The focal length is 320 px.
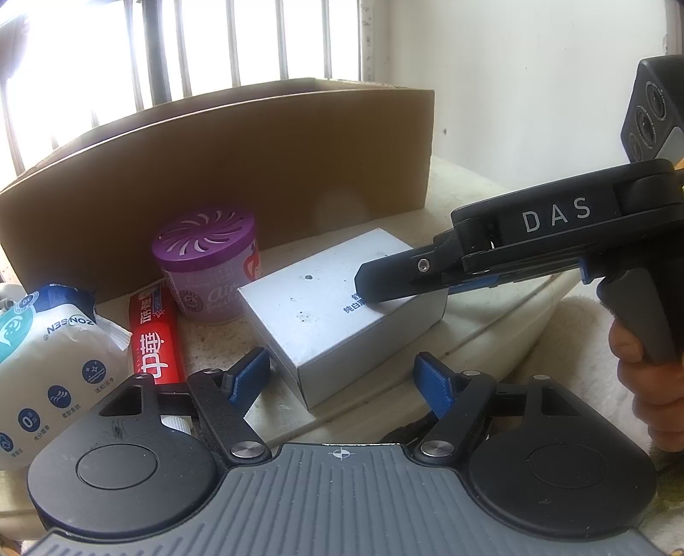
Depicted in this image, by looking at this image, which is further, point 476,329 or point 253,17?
point 253,17

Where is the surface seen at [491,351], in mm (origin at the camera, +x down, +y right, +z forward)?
(35, 76, 156)

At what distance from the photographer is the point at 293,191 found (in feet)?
0.697

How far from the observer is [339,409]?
0.128 meters

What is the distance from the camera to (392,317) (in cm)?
13.2

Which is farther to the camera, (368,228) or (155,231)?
(368,228)

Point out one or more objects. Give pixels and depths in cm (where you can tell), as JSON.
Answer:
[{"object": "red toothpaste box", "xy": [156, 342], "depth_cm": 14.2}, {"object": "cardboard box", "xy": [240, 170], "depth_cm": 18.6}, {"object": "white wipes packet", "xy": [46, 364]}, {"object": "purple air-freshener tub", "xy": [210, 261], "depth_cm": 14.7}, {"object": "white carton", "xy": [337, 312], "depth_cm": 12.9}]

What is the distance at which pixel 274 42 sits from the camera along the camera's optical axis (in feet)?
1.868

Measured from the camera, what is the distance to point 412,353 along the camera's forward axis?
0.151 m

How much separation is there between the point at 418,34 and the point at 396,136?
2.054 ft

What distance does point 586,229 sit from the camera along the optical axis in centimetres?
6.8

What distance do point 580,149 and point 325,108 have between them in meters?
0.483

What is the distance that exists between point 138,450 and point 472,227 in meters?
0.101

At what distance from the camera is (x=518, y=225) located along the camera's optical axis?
0.258 feet

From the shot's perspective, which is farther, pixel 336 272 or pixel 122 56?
pixel 122 56

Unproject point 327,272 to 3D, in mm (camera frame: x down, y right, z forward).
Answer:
(-6, -9, 149)

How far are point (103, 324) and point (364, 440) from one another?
0.148 m

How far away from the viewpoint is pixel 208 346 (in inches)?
6.40
